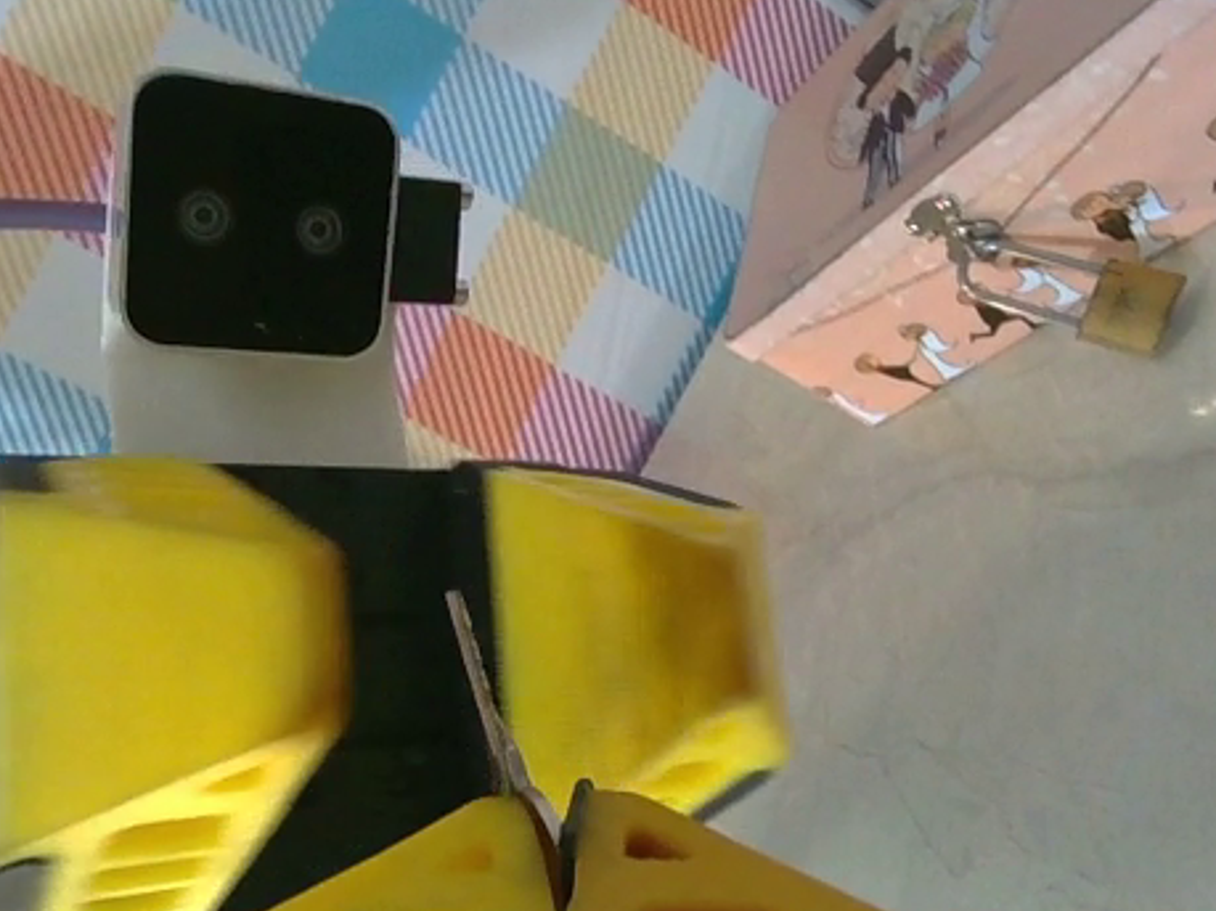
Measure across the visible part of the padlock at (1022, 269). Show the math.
Actual size: about 9.6 cm
Edge pixels: (906, 229), (1169, 319)
Size in the image = sqrt((1169 - 906)^2 + (319 - 229)^2) = 278 px
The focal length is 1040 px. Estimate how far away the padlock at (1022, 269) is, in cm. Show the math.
Distance = focal length * actual size / size in the image = 1040 * 9.6 / 278 = 35.9 cm
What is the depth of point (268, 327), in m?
0.173
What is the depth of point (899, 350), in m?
0.450
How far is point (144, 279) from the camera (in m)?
0.167
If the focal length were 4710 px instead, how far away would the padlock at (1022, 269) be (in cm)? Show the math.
Distance = focal length * actual size / size in the image = 4710 * 9.6 / 278 = 162.6 cm
